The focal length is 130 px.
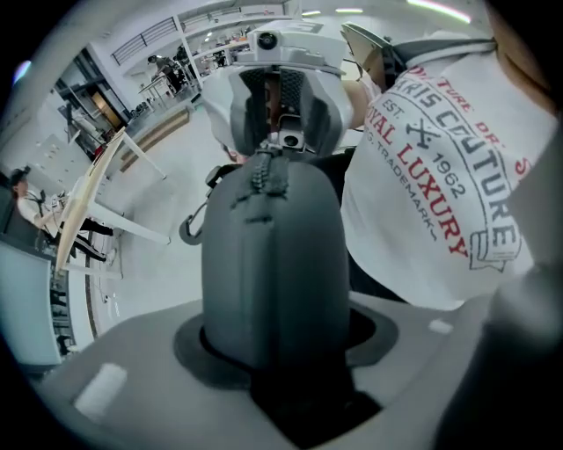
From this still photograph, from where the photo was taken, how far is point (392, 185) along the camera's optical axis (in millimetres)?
176

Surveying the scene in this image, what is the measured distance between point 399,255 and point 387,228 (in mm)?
55

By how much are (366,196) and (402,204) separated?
84 mm

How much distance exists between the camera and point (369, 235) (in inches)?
10.32

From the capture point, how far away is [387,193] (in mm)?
191

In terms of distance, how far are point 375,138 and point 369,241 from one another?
211mm

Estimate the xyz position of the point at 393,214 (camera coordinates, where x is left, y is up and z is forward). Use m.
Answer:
(-0.189, 0.017, 0.190)

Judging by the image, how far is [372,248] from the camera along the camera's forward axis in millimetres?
263

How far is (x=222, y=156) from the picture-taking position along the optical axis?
3.723ft

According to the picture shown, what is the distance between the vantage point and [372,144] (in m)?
0.20

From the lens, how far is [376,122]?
0.540 ft

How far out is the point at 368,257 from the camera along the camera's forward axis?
283 millimetres

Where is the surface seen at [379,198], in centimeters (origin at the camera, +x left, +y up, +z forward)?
(-17.7, 4.9, 21.2)
